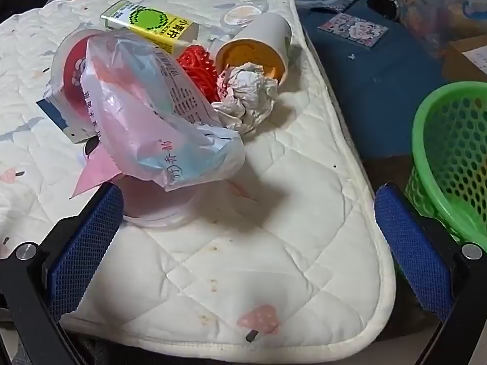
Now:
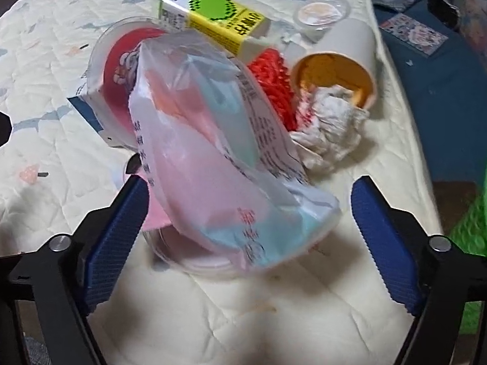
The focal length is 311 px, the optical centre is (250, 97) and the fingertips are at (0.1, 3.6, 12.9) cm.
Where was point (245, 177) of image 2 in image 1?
[166, 123]
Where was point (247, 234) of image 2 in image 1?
[168, 159]
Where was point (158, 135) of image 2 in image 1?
[101, 98]
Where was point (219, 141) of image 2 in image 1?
[145, 99]
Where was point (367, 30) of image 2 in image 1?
[278, 19]
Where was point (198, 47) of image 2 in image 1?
[127, 35]
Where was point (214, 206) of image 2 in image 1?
[142, 140]
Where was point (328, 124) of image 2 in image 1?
[242, 93]
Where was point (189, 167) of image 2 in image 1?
[124, 115]
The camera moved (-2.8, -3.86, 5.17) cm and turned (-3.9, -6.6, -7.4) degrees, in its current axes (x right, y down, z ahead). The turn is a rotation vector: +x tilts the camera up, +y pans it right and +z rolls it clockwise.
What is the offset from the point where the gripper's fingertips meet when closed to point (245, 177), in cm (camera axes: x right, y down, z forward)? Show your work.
Match in image 1: (166, 123)
Lens distortion: small
With the camera's turn undone = (166, 123) rotated by (3.9, 6.6, 7.4) degrees = (202, 93)
Shift in y = 93 - 177 = -84 px
Pixels from centre = 93 - 97 = -4 px
Depth = (focal length · move down - pixels from centre · move ahead) / shift = (311 · (-3.86) - (-4) · 5.17) / (-84) = (-1200.46 - (-20.68)) / (-84) = -1179.78 / (-84) = 14.0 cm
Right of the camera = (x - centre x) · depth / focal length = (245 - 250) · 14.0 / 311 = -0.2 cm
Down from the camera = (y - centre y) · depth / focal length = (177 - 97) · 14.0 / 311 = 3.6 cm
Offset = (right, down, depth) - fingertips = (-0.2, 3.6, 14.0) - (0.1, 3.6, 12.9) = (-0.3, 0.0, 1.1) cm
Between the fingers? maybe
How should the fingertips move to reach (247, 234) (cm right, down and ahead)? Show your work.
Match in image 1: (168, 159)
Lens distortion: small
With the camera's turn undone = (168, 159) rotated by (3.9, 6.6, 7.4) degrees = (200, 128)
Shift in y = 128 - 234 = -106 px
Pixels from centre = 128 - 97 = 31 px
Depth = (focal length · move down - pixels from centre · move ahead) / shift = (311 · (-3.86) - 31 · 5.17) / (-106) = (-1200.46 - 160.27) / (-106) = -1360.73 / (-106) = 12.8 cm
Right of the camera ≈ -0.1 cm
Down from the camera ≈ 6.1 cm
Offset = (right, down, depth) - fingertips = (-0.1, 6.1, 12.8) - (0.1, 3.6, 12.9) = (-0.2, 2.5, -0.1) cm
Between the fingers? no
